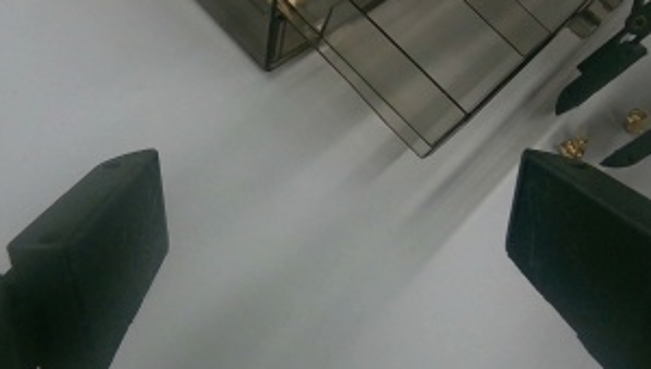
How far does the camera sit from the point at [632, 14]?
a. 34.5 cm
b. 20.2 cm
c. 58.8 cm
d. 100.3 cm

b.

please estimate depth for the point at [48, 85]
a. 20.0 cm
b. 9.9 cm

a.

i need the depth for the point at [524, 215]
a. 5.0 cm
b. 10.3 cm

b.

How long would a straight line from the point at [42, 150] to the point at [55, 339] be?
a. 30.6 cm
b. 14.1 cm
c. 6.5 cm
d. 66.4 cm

b.

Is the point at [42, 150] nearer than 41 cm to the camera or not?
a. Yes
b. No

a.

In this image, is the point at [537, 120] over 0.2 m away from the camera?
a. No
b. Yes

b.

